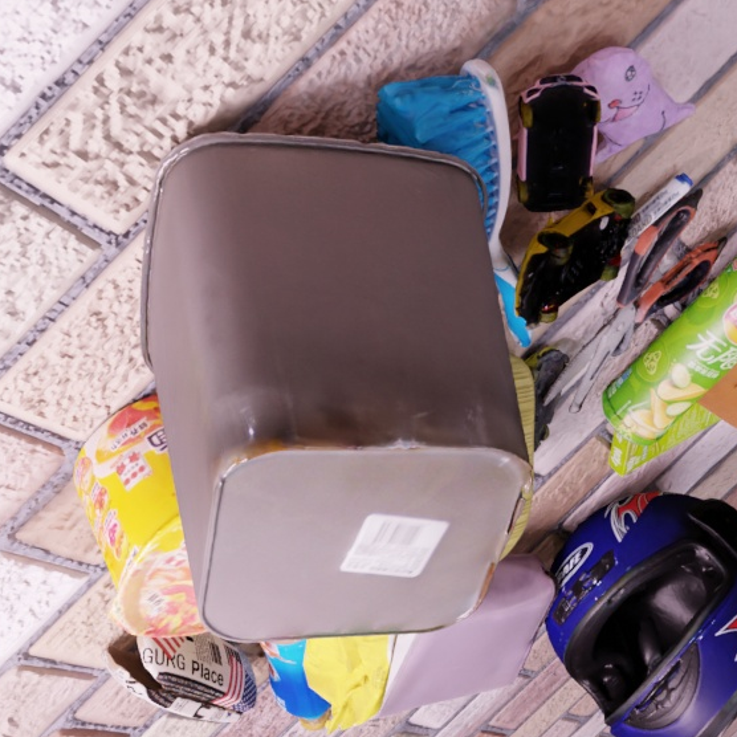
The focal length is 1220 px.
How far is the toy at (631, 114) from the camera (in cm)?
84.0
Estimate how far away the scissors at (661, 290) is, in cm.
105.6
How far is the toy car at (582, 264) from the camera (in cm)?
89.7
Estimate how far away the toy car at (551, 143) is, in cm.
82.2
